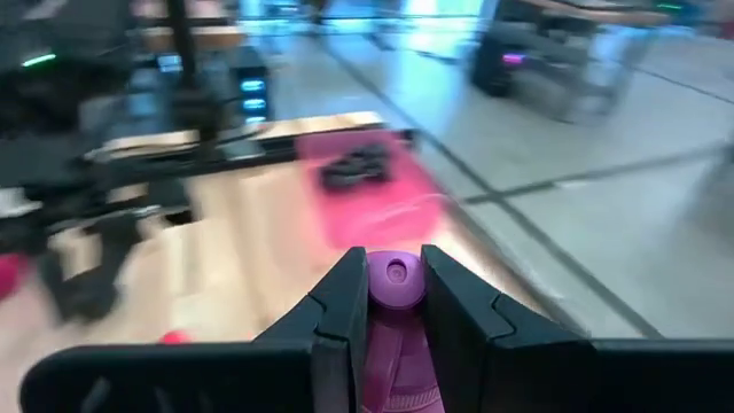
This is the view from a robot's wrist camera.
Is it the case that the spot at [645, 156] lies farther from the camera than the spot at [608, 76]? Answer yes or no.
No

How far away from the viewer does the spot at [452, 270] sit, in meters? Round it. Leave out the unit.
0.1

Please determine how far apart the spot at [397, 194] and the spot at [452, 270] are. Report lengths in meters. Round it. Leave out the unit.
0.6

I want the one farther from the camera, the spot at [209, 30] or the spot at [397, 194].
spot at [209, 30]

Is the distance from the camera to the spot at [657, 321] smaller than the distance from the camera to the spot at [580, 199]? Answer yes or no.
Yes

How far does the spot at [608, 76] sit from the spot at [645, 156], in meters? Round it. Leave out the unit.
1.0

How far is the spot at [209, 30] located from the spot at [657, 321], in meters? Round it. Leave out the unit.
2.3

